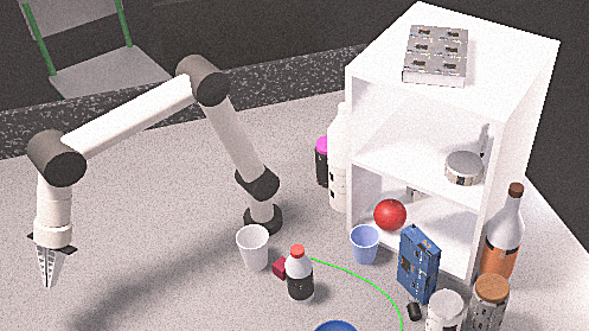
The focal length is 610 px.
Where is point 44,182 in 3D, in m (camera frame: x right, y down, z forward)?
(-0.439, 0.030, 1.140)

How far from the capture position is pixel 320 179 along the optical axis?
163.5cm

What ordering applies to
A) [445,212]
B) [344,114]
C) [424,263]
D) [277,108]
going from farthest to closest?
[277,108], [445,212], [344,114], [424,263]

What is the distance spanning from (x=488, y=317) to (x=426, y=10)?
687 millimetres

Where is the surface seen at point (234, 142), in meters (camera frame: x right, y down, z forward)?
(-0.126, -0.047, 1.321)

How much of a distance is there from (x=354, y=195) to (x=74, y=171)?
2.051ft

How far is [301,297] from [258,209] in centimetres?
25.0

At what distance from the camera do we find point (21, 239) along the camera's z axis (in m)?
1.59

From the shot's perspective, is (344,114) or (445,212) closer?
(344,114)

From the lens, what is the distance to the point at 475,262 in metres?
1.34

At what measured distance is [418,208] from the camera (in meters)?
1.56

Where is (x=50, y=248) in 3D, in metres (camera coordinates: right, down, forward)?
(-0.449, 0.155, 1.190)

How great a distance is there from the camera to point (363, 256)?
4.667ft

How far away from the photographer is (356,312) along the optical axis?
53.32 inches

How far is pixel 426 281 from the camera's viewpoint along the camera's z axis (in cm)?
128.9

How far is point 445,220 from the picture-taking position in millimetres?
1520

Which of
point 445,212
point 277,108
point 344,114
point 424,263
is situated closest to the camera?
point 424,263

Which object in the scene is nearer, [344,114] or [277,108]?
[344,114]

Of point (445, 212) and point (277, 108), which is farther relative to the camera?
point (277, 108)

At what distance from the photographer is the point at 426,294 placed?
4.351ft

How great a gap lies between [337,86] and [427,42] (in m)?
0.76

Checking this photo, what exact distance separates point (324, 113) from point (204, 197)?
475 millimetres

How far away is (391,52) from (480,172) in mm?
312
